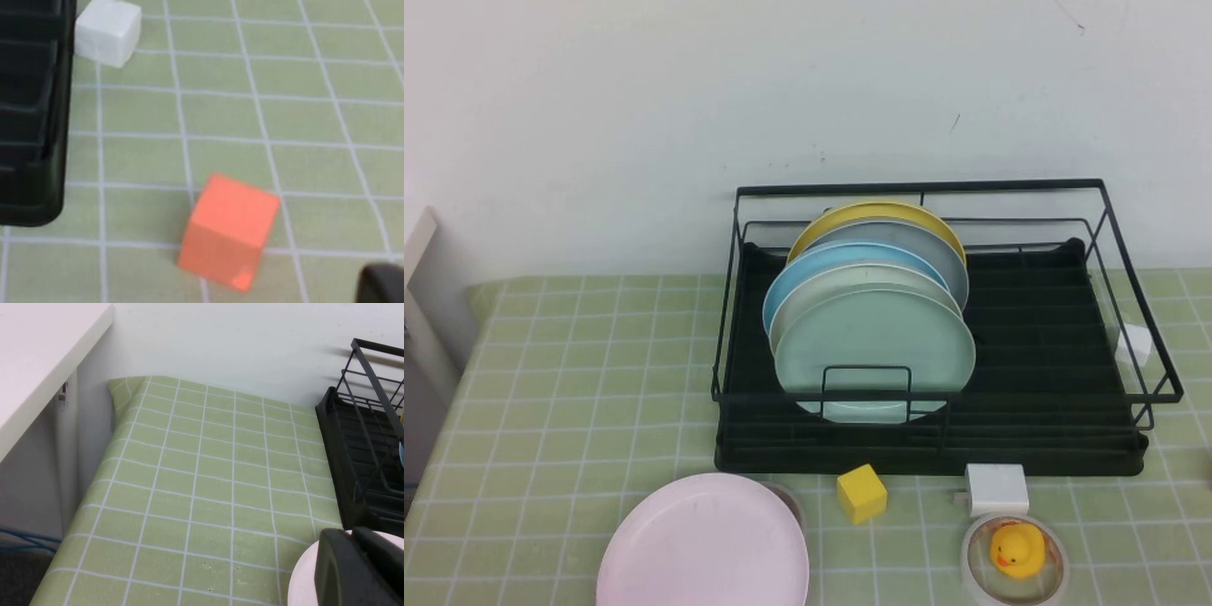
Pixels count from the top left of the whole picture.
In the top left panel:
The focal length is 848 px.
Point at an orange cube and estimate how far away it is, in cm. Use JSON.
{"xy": [229, 229], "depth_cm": 40.4}
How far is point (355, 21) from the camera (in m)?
0.596
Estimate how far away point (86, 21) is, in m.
0.535
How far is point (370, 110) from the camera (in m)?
0.527
